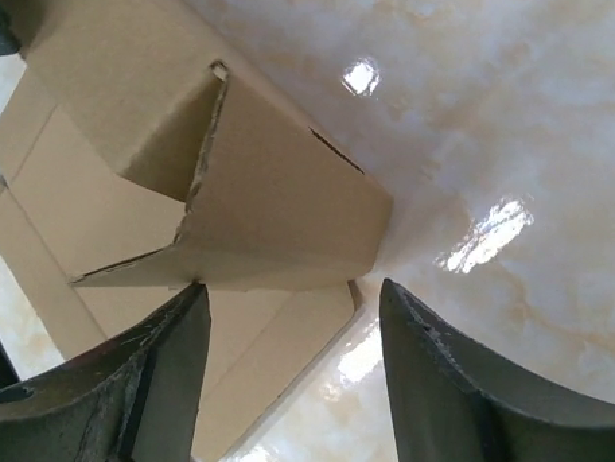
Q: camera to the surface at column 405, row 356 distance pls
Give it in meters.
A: 0.115 meters.
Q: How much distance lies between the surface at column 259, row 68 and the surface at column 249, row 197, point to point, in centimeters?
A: 14.7 centimeters.
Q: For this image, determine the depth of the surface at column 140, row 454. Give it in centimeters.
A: 8.4 centimeters.
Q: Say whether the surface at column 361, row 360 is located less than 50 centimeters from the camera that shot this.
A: Yes.
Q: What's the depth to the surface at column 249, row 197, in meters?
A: 0.117 meters.
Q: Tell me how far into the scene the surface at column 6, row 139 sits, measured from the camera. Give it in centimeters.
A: 32.9 centimeters.
